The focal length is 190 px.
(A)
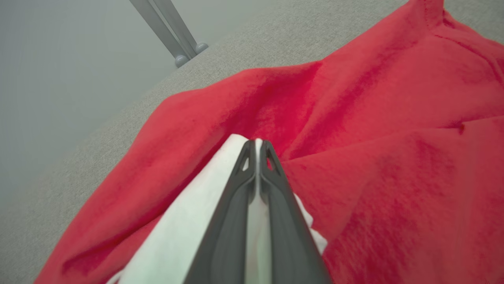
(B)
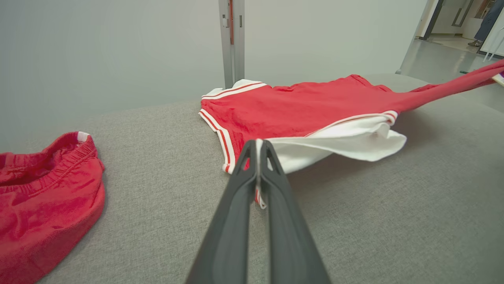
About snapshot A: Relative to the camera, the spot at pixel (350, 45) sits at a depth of 6 inches.
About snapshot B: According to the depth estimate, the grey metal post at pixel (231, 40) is 26 inches from the camera.
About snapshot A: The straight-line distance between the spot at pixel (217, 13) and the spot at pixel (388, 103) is 21 inches.
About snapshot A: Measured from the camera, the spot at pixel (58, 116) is 19 inches away.
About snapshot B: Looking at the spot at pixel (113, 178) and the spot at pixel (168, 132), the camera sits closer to the spot at pixel (113, 178).
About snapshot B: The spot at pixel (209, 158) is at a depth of 10 inches.
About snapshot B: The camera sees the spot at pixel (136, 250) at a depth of 7 inches.
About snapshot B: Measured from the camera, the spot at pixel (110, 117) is 14 inches away.
